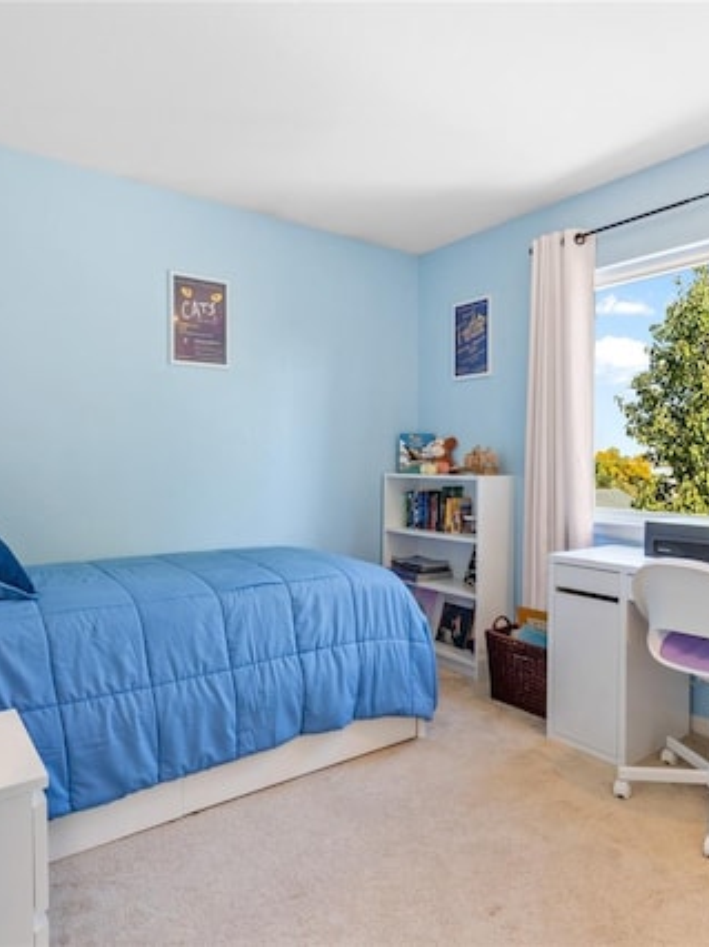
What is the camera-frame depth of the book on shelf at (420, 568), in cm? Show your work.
Opposite edges: (392, 571), (448, 564)
Real span across the view ≈ 33.8 cm
Apparent span = √((448 - 392)² + (571 - 564)²) = 56 px
Focal length ≈ 680 px
Depth = focal length × real span / apparent span = 680 × 33.8 / 56 = 410.4 cm
